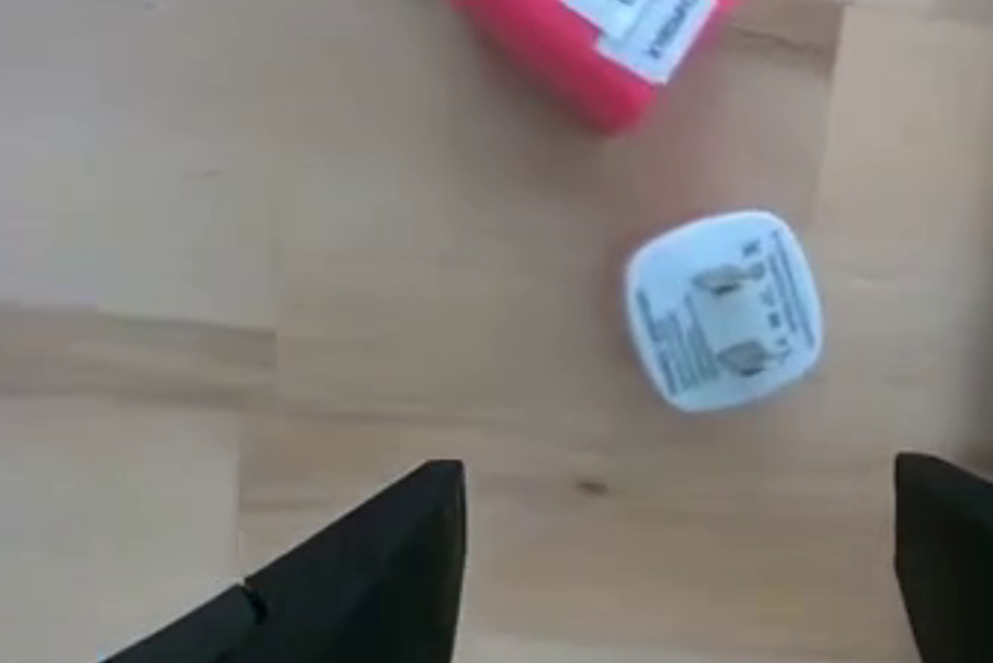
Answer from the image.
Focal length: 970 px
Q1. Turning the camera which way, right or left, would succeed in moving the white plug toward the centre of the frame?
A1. right

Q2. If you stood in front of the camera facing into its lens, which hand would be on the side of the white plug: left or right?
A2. left

